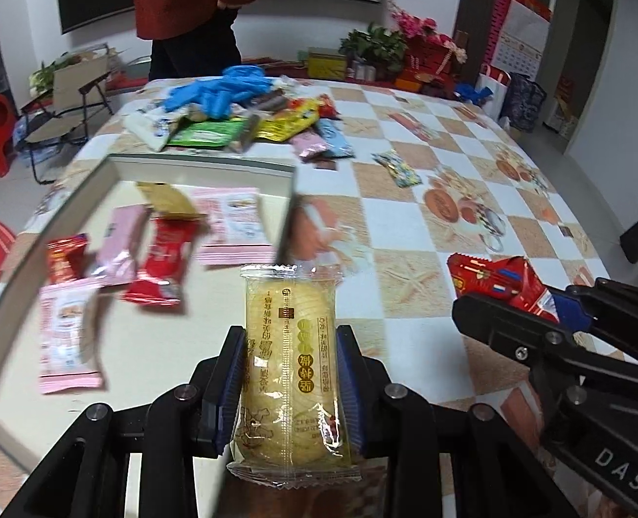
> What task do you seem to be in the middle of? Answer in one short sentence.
I seem to be moving wrapped snacks from the table to a tray.
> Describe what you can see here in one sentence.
Black gripper jaws hold a yellow wrapped snack above a table with a checked, printed cloth, with other colourful packets on a pale tray and in a pile, and a person standing behind.
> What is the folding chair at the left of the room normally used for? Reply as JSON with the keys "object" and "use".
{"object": "folding chair", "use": "sitting on"}
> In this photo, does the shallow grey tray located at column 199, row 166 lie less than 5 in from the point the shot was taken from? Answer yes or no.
no
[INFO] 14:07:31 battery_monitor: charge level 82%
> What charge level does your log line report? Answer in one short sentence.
The log reports a charge level of 82%.
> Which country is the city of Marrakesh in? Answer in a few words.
Morocco
